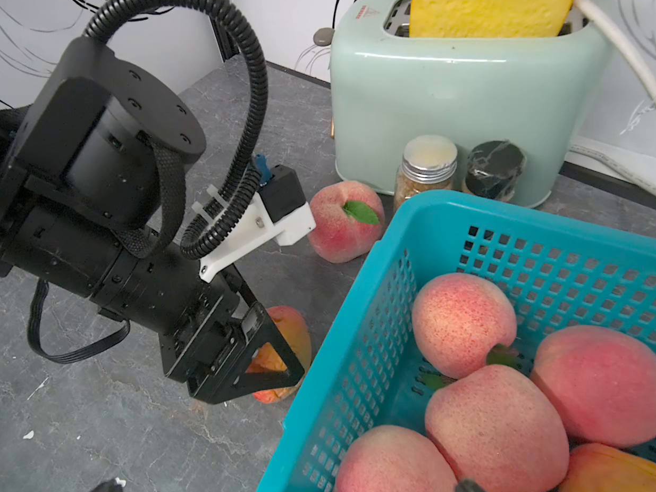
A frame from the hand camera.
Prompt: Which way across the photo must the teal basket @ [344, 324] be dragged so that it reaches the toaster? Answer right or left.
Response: Right

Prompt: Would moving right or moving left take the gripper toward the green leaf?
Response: Right

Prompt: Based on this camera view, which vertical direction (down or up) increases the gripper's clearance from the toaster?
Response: Down

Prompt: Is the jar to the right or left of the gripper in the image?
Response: Right

